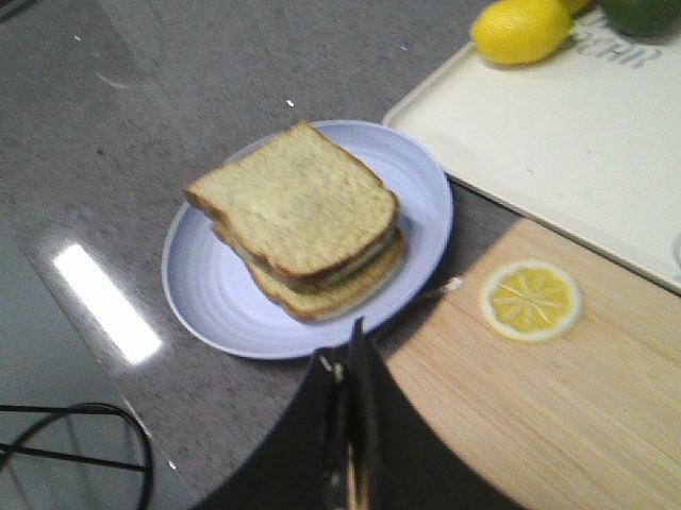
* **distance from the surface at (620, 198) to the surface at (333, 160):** 0.205 m.
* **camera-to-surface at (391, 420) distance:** 0.082 m.
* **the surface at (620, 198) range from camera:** 0.371 m.
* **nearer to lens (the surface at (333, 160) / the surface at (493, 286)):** The surface at (493, 286).
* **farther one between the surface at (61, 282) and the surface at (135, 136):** The surface at (135, 136).
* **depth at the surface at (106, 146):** 0.575 m.
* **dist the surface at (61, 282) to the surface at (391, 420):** 0.462 m.
